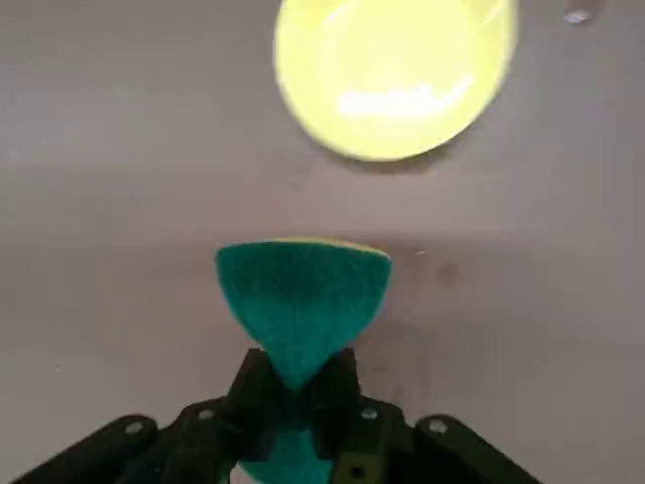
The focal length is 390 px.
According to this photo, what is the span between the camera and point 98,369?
1.067 ft

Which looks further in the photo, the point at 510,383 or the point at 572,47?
the point at 510,383

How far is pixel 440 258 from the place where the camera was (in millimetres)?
254

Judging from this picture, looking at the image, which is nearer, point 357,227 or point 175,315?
point 357,227

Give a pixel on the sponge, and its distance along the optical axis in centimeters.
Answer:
(301, 296), 13.0 centimeters

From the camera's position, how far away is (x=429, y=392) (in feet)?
0.888

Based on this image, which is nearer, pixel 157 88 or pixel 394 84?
pixel 394 84

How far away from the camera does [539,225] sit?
0.239 metres

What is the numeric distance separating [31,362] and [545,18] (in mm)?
464

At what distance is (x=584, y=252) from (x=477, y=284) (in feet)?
0.215

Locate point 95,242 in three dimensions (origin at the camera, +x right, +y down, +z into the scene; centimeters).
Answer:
(-18.1, -0.3, 30.5)

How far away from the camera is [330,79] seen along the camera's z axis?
239 mm

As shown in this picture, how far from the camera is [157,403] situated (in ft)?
1.046

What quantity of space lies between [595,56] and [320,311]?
0.220 metres

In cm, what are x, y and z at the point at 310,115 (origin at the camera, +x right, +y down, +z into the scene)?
(-0.8, -7.4, 21.9)

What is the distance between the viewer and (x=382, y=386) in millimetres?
277

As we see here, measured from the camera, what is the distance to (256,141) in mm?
266

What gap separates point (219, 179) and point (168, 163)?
4.1 cm
